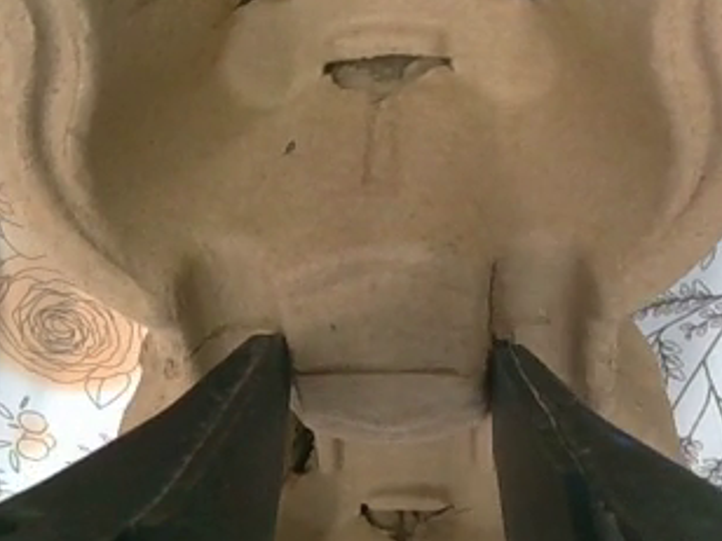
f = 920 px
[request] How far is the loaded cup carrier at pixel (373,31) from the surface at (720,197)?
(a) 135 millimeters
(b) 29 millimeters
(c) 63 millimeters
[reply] c
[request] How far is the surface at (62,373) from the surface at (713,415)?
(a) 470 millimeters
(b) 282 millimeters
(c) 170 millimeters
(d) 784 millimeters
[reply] c
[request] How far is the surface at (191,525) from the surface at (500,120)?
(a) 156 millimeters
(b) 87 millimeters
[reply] b
